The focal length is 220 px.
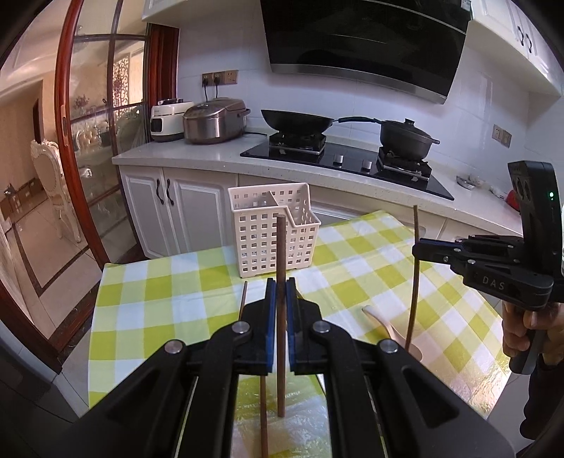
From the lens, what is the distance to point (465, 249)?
5.69 inches

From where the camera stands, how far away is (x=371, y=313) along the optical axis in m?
0.325

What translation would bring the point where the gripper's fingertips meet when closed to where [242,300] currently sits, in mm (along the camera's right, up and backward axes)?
(-65, -80, -219)

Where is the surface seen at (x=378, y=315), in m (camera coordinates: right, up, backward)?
(0.163, -0.141, -0.320)

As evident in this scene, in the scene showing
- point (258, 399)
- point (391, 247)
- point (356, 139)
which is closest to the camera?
point (258, 399)

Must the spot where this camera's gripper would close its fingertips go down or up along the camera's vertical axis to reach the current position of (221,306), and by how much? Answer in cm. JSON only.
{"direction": "down", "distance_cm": 8.9}

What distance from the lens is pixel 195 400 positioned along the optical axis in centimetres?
4.0

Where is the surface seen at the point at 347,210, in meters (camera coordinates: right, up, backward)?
(0.216, 0.071, -0.691)

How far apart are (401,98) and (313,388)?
4.077ft

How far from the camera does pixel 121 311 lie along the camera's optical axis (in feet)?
0.957

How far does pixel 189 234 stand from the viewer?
3.232 feet

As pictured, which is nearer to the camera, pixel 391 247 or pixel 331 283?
pixel 331 283

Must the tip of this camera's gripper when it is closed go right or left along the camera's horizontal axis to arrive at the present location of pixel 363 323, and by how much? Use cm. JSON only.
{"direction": "right", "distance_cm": 13.6}

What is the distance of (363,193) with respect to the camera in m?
0.612

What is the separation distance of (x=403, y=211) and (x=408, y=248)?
0.170 m

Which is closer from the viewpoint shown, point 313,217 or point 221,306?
point 221,306

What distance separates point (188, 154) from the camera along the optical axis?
77.9 centimetres

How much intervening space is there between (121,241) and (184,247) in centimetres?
64.0

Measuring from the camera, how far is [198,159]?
72.2 cm

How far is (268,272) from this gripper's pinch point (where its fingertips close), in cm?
27.5

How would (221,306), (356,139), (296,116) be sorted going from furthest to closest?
(356,139)
(296,116)
(221,306)

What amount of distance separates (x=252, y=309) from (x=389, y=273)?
0.416 m

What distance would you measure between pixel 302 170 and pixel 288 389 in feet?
1.869

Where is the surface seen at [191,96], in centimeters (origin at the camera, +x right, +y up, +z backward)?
(-59.4, 89.5, -114.8)

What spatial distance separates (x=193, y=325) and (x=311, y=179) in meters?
0.509

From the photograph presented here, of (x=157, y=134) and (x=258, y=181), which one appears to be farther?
(x=157, y=134)

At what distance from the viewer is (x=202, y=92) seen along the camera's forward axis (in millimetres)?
1117
